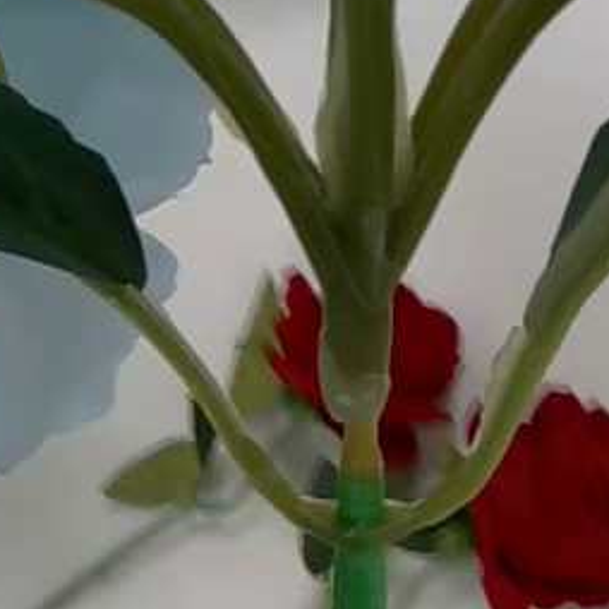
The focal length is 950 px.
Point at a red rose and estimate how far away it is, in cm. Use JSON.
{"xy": [579, 504], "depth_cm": 32.8}
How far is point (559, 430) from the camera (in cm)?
33.8
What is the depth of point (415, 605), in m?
0.409
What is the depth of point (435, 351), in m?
0.409
